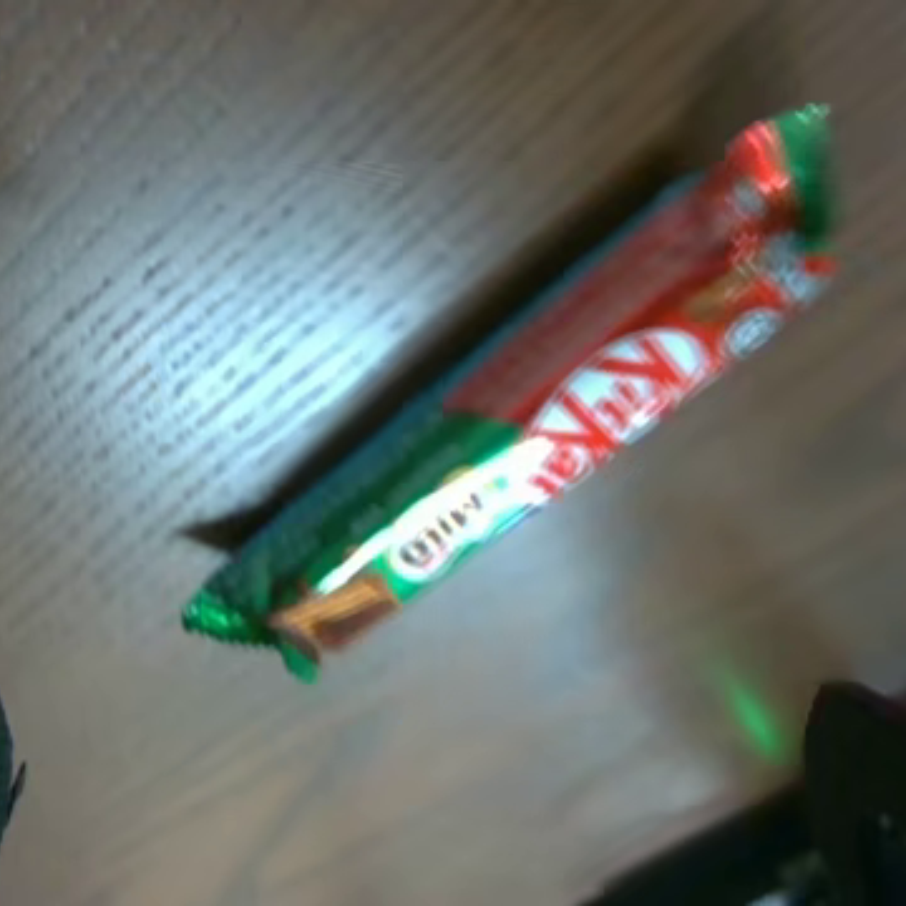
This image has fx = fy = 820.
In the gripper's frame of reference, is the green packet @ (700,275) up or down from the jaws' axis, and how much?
up 1.6 inches
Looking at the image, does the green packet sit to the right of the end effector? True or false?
true
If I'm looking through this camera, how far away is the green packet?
5.3 inches
